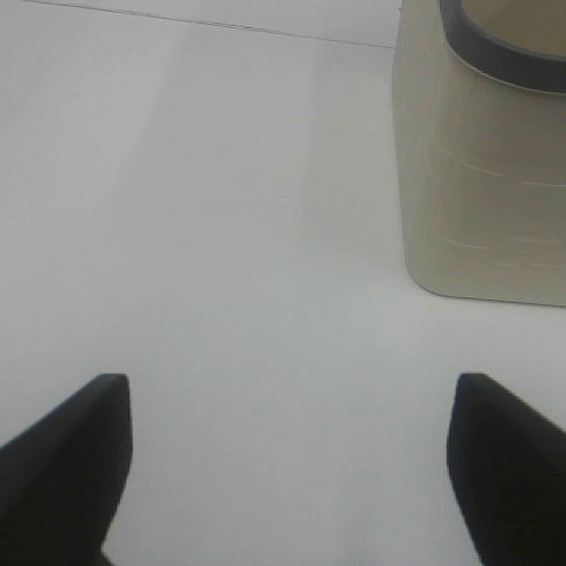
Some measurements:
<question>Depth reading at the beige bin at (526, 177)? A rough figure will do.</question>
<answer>Looks like 348 millimetres.</answer>
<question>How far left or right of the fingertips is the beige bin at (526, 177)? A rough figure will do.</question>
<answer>My estimate is 143 millimetres right.</answer>
